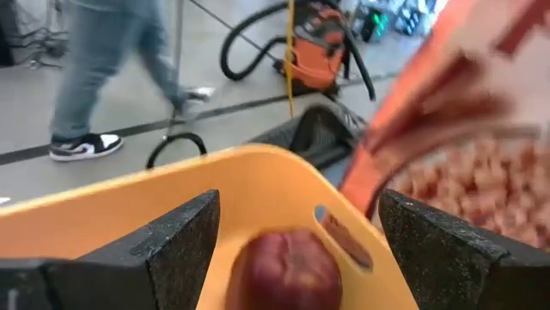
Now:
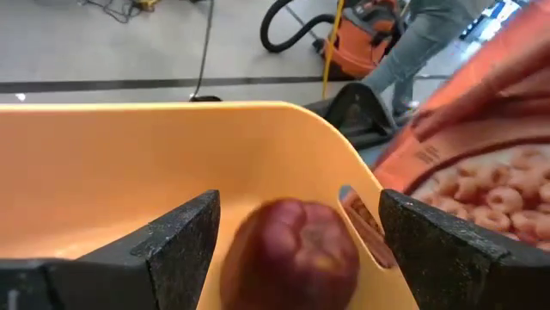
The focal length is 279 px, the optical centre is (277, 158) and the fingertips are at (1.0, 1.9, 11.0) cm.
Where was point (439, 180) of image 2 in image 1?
[397, 183]
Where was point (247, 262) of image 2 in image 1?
[244, 292]
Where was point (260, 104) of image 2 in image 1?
[236, 152]
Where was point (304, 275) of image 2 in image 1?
[293, 291]
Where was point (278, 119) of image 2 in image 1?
[254, 162]
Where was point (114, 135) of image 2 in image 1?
[110, 203]
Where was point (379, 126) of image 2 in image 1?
[342, 140]
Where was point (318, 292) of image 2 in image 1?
[308, 304]
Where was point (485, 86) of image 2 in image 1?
[408, 104]
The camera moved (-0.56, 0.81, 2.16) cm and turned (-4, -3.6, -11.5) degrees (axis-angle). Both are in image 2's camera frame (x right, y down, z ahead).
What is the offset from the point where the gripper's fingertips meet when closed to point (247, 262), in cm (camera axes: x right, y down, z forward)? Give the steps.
In image 1: (244, 292)
Lens distortion: small
Without the rotation = (244, 292) rotated by (4, 3.6, 11.5) degrees = (239, 261)
Parallax in x = 239 - 247 = -8 px, too small to triangulate
Estimated depth: about 11.2 cm
Right of the camera = (x - centre x) * depth / focal length = (247 - 277) * 11.2 / 279 = -1.2 cm
Down from the camera = (y - centre y) * depth / focal length = (262 - 158) * 11.2 / 279 = 4.2 cm
Offset = (right, down, depth) - fingertips = (-1.2, 4.2, 11.2) - (1.0, 1.9, 11.0) = (-2.2, 2.3, 0.2) cm
Between the fingers? no
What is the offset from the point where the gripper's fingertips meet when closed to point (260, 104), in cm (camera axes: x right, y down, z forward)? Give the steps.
In image 1: (236, 152)
Lens distortion: small
Without the rotation = (236, 152) rotated by (4, 3.6, 11.5) degrees = (257, 126)
Parallax in y = 126 - 104 = 22 px
Pixels from centre = 126 - 158 = -32 px
Depth = (focal length * move down - pixels from centre * move ahead) / parallax = (279 * 0.81 - (-32) * 2.16) / 22 = (225.99 - (-69.12)) / 22 = 295.11 / 22 = 13.4 cm
Right of the camera = (x - centre x) * depth / focal length = (260 - 277) * 13.4 / 279 = -0.8 cm
Down from the camera = (y - centre y) * depth / focal length = (104 - 158) * 13.4 / 279 = -2.6 cm
Offset = (right, down, depth) - fingertips = (-0.8, -2.6, 13.4) - (1.0, 1.9, 11.0) = (-1.8, -4.5, 2.4) cm
Between the fingers? no
